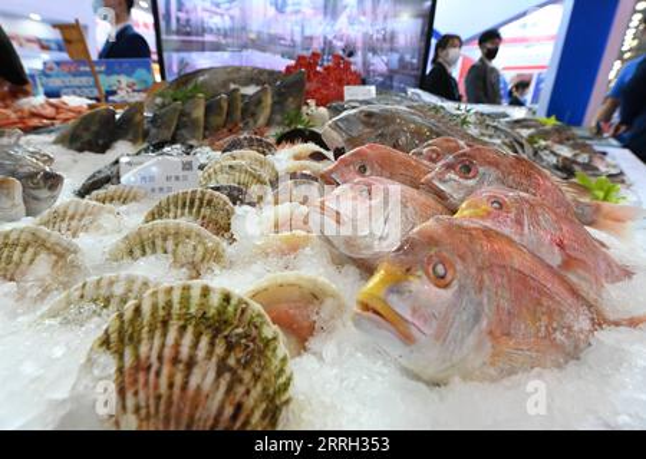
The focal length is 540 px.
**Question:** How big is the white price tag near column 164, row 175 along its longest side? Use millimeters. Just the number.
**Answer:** 99

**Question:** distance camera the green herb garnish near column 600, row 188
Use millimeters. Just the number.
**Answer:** 832

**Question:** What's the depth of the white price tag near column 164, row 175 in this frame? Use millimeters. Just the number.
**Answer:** 697

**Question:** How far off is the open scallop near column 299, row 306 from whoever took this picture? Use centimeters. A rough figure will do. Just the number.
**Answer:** 42

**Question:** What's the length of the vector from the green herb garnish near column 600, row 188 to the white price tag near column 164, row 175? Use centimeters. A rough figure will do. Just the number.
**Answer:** 65

